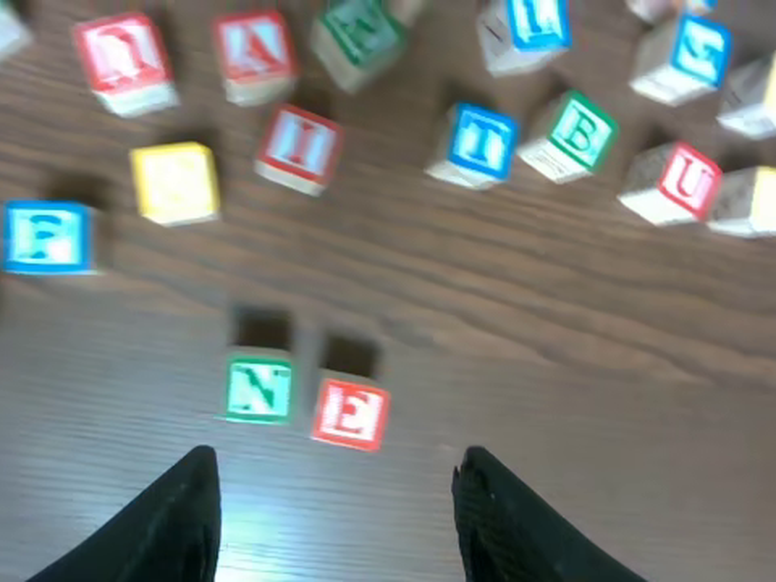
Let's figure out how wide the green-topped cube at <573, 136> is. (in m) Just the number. 0.039
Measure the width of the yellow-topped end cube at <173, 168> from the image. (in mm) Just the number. 34
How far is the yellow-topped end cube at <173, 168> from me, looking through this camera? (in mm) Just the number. 228
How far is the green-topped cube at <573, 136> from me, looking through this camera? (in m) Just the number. 0.260
